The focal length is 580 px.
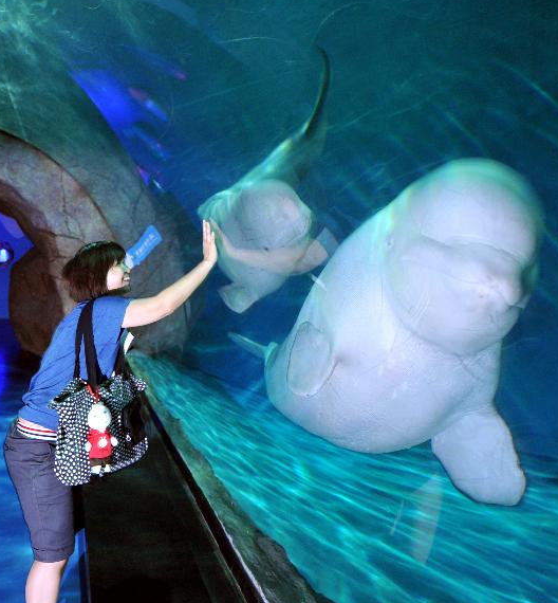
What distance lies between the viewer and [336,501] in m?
2.71

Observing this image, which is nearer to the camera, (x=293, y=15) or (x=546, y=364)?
(x=546, y=364)

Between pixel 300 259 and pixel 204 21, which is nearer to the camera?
pixel 300 259

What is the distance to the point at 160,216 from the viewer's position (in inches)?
320

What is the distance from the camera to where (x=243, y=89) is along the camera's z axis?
12.4 feet

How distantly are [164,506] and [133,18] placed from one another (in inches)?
202

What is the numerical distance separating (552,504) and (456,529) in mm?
407

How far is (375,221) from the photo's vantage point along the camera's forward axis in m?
2.22

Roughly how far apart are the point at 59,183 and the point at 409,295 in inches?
264

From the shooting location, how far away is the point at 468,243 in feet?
5.92

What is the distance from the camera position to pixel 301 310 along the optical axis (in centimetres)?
294

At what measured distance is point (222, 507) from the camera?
332 centimetres

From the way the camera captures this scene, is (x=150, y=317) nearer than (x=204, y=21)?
Yes

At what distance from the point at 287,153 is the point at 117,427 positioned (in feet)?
5.41

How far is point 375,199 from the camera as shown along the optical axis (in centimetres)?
214

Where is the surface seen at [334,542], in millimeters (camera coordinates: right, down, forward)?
(244, 1055, 2553)

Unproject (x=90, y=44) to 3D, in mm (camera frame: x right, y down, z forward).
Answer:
(-2420, -3288, 7506)

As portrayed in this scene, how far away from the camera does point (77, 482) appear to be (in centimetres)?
220

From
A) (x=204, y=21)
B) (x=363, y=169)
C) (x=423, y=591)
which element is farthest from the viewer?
(x=204, y=21)

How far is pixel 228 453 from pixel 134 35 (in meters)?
4.61

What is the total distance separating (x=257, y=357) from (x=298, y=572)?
1.55 metres

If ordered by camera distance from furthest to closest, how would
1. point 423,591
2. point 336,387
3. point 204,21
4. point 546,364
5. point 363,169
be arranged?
1. point 204,21
2. point 336,387
3. point 363,169
4. point 423,591
5. point 546,364

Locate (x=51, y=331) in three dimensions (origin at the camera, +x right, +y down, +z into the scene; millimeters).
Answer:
(-3500, 463, 8979)
